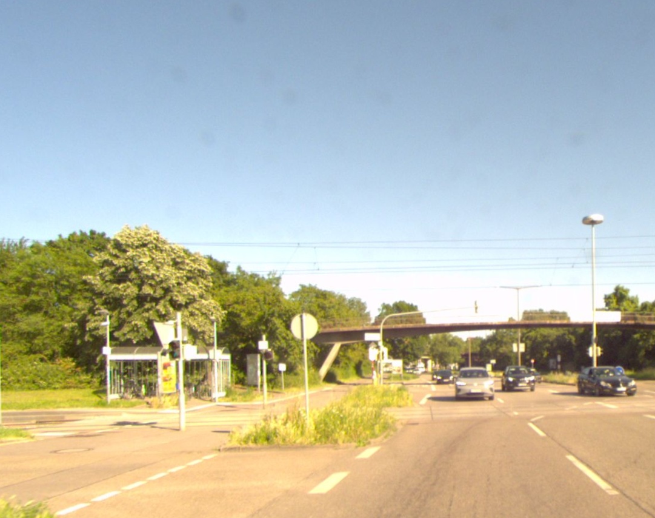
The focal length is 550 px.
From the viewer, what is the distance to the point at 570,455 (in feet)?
29.8

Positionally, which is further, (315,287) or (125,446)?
(315,287)

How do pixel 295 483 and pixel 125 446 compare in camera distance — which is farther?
pixel 125 446

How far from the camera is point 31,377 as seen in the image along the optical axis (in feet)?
129

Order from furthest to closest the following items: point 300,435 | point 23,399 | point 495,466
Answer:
1. point 23,399
2. point 300,435
3. point 495,466

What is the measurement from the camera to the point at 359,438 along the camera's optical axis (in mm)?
11948

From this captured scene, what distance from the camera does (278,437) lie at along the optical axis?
39.9ft

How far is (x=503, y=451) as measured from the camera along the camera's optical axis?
33.1 feet

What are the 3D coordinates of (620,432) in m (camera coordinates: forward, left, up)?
(11.66, -7.02, -4.04)

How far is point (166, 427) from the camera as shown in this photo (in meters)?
19.8

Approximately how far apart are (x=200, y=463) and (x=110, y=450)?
3793mm

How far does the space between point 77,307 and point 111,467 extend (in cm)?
3567

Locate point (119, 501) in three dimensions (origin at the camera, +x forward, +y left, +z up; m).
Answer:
(8.22, 2.81, -3.41)

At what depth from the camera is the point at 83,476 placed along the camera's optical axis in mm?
10544

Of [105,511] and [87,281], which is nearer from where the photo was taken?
[105,511]

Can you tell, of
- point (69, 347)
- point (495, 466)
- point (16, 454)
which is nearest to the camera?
point (495, 466)

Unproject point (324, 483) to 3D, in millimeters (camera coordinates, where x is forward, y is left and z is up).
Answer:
(8416, 46, -3451)

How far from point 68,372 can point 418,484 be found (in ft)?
123

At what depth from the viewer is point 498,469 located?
833 centimetres

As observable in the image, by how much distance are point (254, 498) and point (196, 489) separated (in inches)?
53.2

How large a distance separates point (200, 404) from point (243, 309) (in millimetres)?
16057

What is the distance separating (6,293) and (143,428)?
27938 mm

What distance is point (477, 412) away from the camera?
19.2 metres
